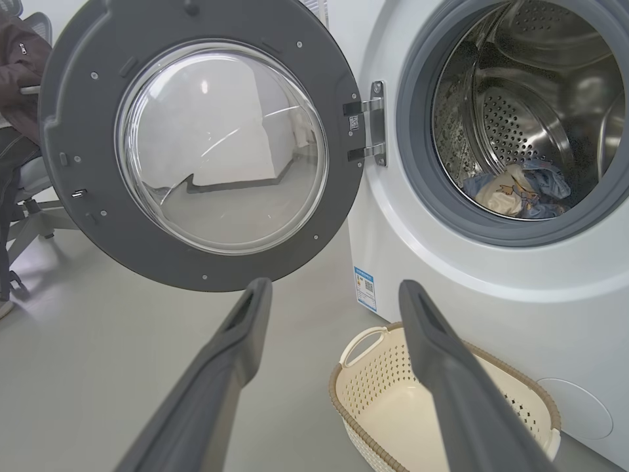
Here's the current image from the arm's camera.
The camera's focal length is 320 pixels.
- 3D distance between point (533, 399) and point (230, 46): 60 centimetres.
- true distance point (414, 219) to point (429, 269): 9 centimetres.
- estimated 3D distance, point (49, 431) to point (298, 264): 59 centimetres.
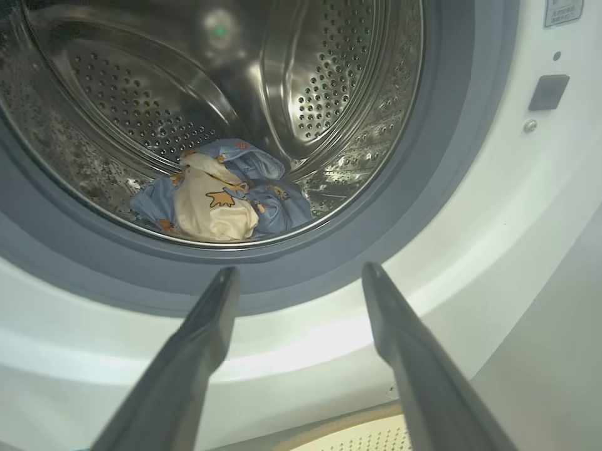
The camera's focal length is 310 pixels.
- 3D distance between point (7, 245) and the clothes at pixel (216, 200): 19 centimetres.
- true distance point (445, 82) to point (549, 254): 20 centimetres.
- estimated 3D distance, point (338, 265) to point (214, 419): 26 centimetres.
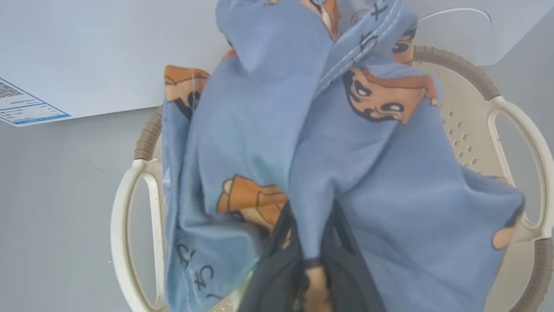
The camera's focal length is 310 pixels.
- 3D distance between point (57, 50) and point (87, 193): 20 centimetres.
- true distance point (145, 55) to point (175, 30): 4 centimetres.
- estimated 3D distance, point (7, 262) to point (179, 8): 38 centimetres.
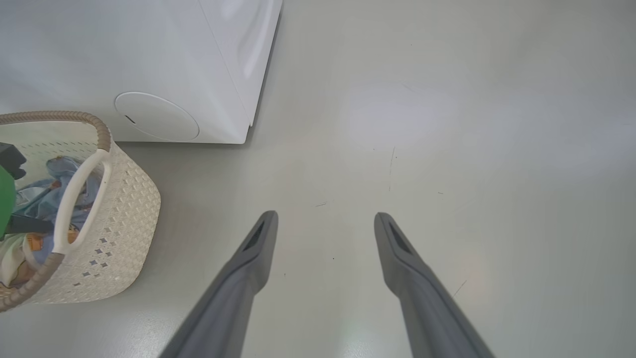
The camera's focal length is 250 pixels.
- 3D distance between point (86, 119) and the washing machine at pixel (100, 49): 8 centimetres.
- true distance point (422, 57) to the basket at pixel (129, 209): 53 centimetres.
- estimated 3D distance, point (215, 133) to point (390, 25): 44 centimetres.
